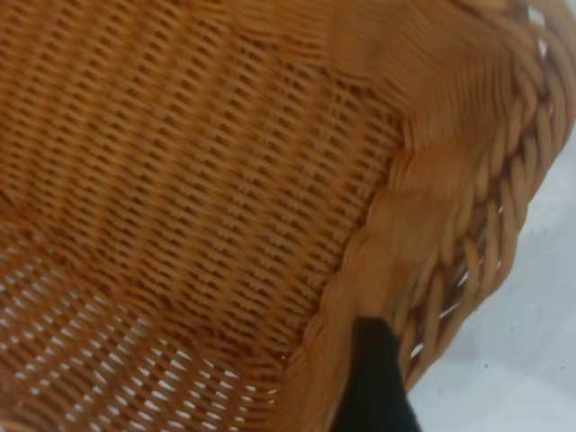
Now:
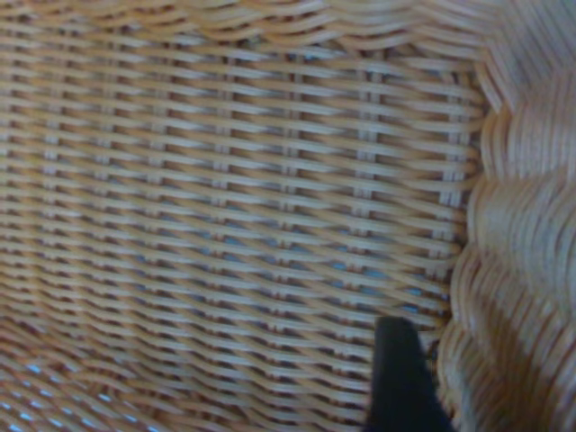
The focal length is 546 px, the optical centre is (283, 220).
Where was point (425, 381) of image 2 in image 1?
on the gripper
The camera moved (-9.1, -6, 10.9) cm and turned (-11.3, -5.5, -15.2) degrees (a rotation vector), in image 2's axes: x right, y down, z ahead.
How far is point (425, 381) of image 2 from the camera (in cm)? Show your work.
Match in image 1: it moves with the camera, so can't triangulate
Estimated depth ≈ 9.6 cm
